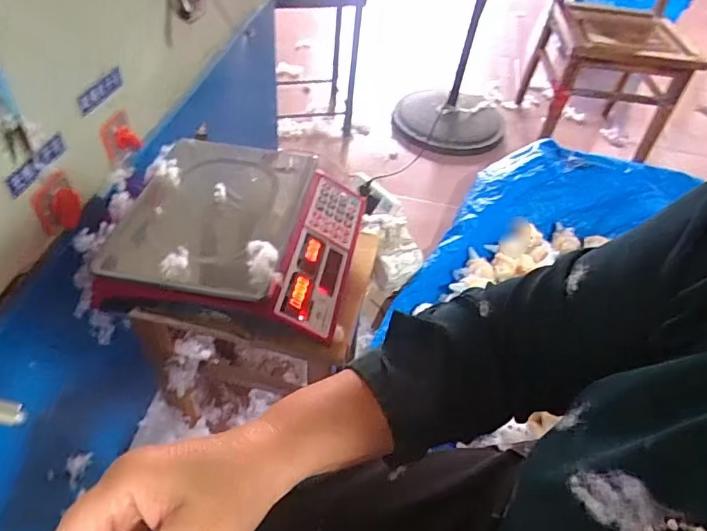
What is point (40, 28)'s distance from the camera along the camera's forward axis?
633 mm

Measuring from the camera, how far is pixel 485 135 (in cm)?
185.7

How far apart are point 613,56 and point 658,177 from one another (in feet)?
1.338

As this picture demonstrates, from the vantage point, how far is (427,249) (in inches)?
59.36

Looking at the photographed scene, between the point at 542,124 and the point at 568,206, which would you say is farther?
the point at 542,124

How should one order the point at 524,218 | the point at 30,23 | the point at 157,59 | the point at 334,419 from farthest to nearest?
the point at 524,218, the point at 157,59, the point at 30,23, the point at 334,419

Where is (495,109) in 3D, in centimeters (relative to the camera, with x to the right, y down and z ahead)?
(55.9, -61.2, 198.6)

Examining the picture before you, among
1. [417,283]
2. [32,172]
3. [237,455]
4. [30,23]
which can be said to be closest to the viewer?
[237,455]

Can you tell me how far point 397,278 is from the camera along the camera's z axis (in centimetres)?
128.8

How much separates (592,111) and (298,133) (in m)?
1.222

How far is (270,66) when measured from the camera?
4.877ft

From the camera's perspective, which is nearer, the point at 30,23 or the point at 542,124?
the point at 30,23

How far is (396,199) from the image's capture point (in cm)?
154.3

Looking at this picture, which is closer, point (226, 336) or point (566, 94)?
point (226, 336)

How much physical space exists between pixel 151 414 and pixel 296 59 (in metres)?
1.767

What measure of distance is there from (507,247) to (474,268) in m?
0.192

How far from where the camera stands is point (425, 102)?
187.9 centimetres

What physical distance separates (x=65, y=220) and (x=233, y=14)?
0.834 m

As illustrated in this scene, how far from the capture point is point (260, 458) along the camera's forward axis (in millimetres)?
274

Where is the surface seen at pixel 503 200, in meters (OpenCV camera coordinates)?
(0.440, -0.190, 1.483)

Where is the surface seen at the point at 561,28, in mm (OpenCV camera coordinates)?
(694, -790, 1685)

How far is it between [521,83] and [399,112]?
1.974ft

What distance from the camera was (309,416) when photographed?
11.66 inches
